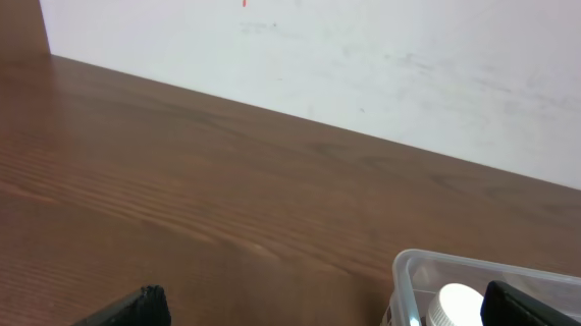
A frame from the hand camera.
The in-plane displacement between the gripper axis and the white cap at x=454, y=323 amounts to 6.7 centimetres right and 5.9 centimetres down.
